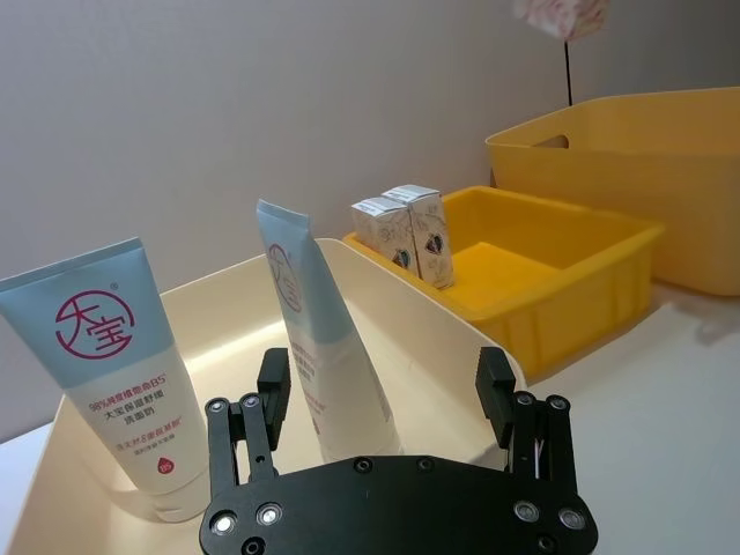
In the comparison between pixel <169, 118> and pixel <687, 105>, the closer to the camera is pixel <169, 118>.
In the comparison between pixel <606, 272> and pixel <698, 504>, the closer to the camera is pixel <698, 504>.
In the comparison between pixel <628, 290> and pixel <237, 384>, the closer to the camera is pixel <628, 290>.
